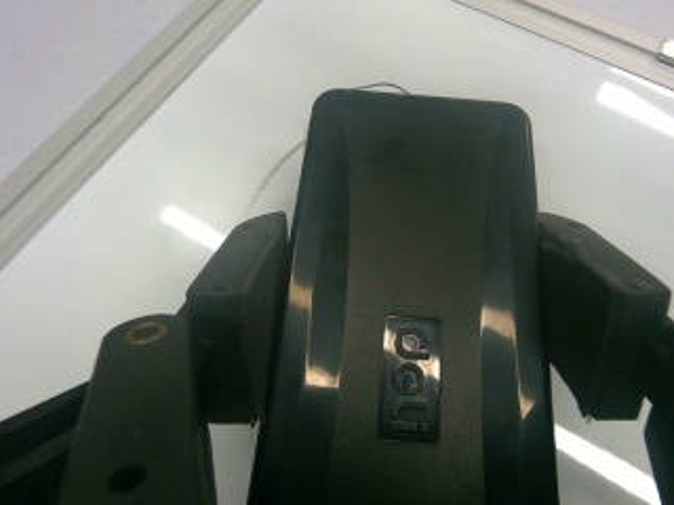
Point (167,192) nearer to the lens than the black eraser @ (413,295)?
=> no
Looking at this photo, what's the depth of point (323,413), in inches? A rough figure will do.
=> Roughly 3 inches from the viewpoint.
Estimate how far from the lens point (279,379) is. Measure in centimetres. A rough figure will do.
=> The camera is 7 centimetres from point (279,379).
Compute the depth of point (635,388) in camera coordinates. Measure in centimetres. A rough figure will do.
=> It's roughly 7 centimetres from the lens.
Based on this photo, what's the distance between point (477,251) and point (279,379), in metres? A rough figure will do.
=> It comes to 0.04 metres.
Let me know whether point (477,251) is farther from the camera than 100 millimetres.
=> no
